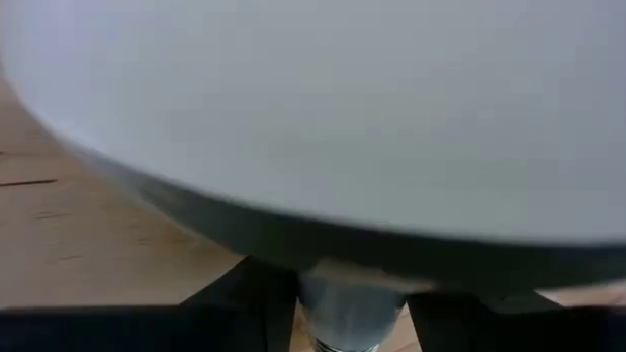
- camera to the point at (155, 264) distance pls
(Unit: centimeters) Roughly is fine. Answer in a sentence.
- The camera sees the point at (155, 264) at a depth of 8 cm.
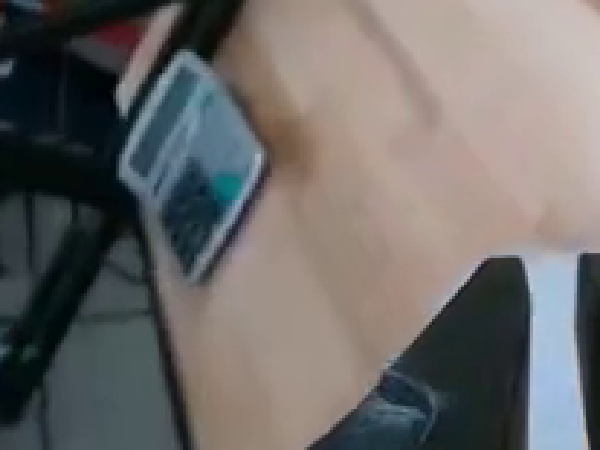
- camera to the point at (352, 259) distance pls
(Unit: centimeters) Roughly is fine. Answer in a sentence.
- The camera sees the point at (352, 259) at a depth of 54 cm.
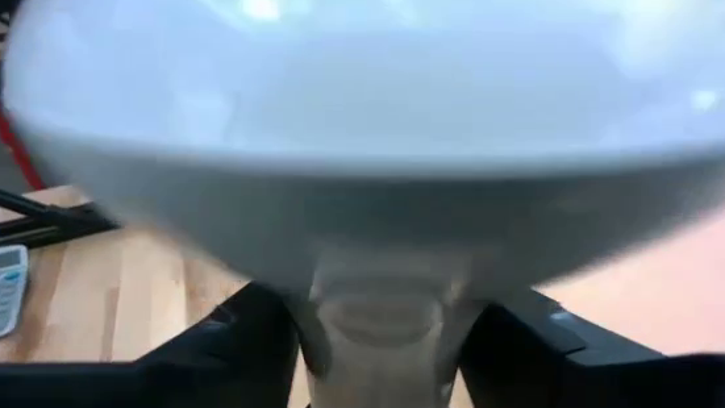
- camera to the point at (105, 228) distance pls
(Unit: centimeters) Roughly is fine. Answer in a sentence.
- The camera sees the point at (105, 228) at a depth of 70 cm.
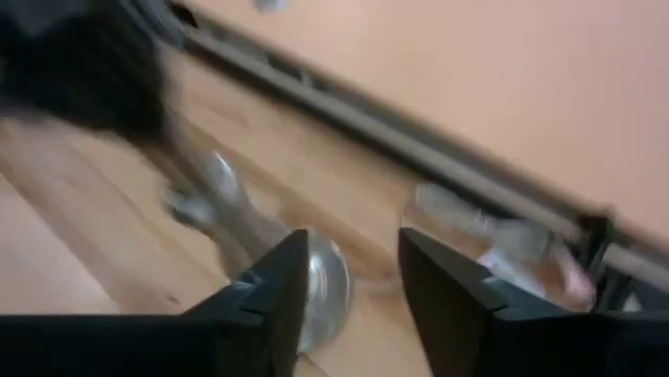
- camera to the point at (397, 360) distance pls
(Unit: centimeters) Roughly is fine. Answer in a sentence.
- The camera sees the point at (397, 360) at a depth of 34 cm.
